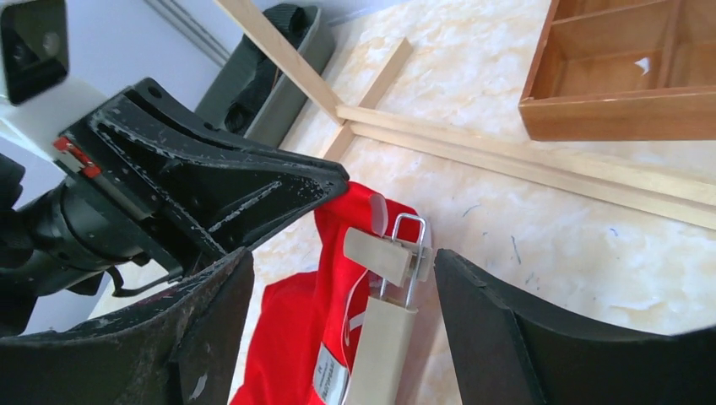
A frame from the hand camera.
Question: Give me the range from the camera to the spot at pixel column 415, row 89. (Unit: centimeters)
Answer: 45

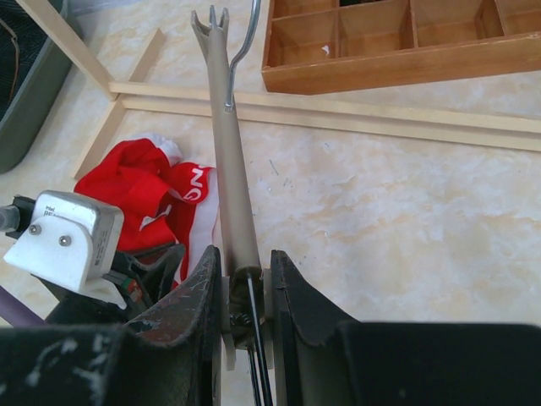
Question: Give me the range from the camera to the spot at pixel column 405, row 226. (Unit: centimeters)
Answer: 36

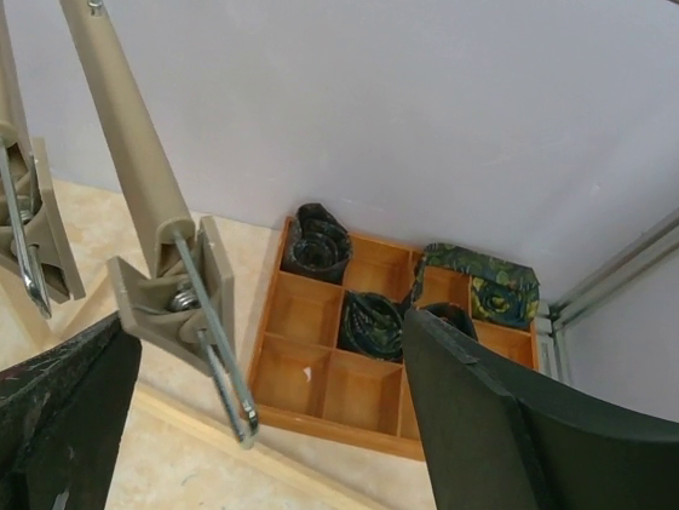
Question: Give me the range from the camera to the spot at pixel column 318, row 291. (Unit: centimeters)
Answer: 66

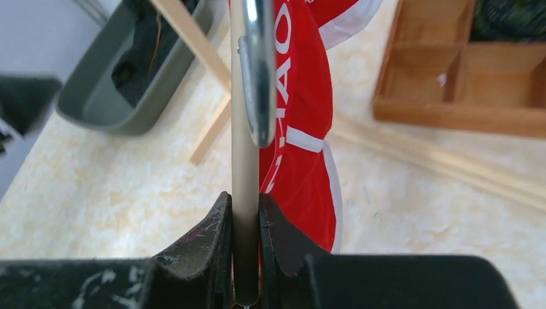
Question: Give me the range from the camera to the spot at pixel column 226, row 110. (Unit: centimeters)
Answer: 51

